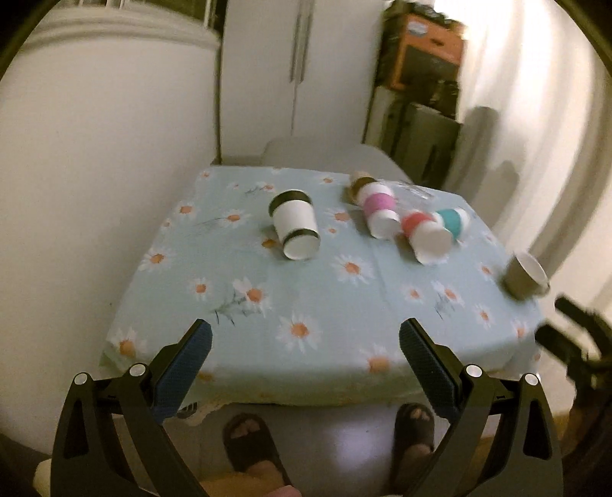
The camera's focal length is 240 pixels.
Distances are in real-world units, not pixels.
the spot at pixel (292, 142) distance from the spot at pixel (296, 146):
5.1 cm.
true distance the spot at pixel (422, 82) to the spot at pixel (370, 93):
44.8 cm.
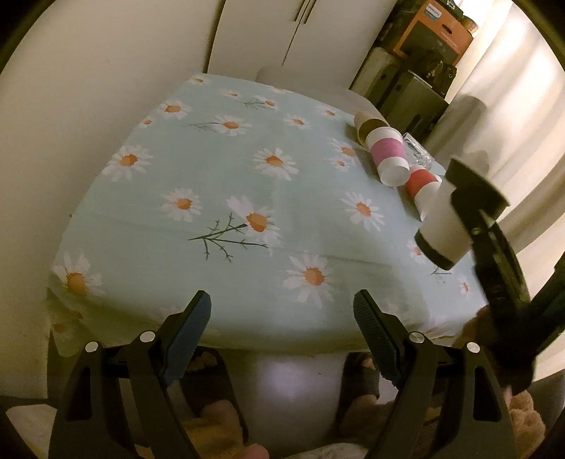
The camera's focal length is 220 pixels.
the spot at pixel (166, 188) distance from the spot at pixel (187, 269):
9.3 cm.
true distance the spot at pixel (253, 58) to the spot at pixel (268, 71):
77.7 cm.
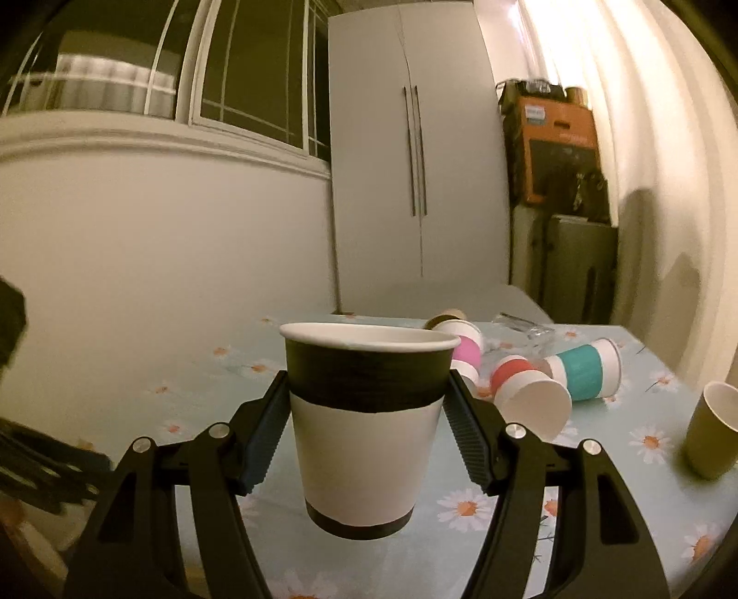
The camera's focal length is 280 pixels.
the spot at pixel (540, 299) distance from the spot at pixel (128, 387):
147.3 cm.
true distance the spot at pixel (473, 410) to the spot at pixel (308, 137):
160.9 cm.
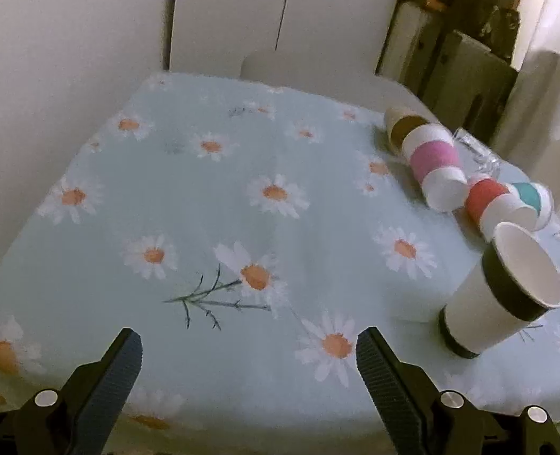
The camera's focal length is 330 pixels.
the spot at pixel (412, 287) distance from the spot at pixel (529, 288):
11.1 cm.
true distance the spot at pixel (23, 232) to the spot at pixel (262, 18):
147.5 cm.
